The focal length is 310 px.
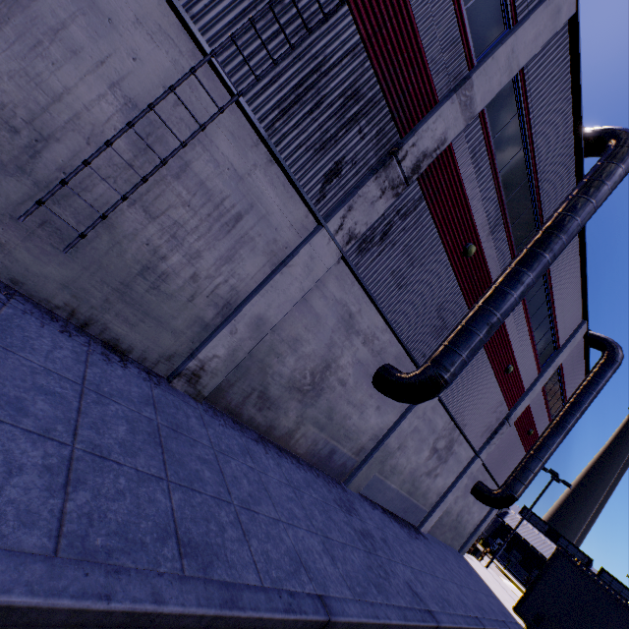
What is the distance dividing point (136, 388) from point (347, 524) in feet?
20.9

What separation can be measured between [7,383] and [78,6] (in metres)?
5.14

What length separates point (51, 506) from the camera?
8.78 feet

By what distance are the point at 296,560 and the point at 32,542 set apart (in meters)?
3.80

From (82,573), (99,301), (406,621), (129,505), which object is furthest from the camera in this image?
(406,621)

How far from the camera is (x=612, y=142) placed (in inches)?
432

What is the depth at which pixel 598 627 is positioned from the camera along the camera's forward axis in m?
9.88

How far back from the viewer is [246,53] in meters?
5.57

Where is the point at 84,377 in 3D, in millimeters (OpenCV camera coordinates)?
(-3329, 916, 4543)

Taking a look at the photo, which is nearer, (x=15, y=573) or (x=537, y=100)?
(x=15, y=573)

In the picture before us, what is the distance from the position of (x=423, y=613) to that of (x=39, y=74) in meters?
12.2

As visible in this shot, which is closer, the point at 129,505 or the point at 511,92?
the point at 129,505

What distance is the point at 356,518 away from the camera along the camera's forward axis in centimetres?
924

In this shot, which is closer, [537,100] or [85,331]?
[85,331]

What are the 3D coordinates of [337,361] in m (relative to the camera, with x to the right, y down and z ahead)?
(0.68, 1.38, 9.32)

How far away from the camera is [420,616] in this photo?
683 centimetres

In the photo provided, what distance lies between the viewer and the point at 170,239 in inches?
235

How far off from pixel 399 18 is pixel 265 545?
10.3m

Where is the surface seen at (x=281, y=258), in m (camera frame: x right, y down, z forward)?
(-0.76, -1.28, 7.27)

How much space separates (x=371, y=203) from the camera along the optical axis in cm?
775

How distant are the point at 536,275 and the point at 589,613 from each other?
1104 cm

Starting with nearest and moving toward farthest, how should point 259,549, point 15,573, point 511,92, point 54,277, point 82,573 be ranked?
1. point 15,573
2. point 82,573
3. point 259,549
4. point 54,277
5. point 511,92

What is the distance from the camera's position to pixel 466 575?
15.9m
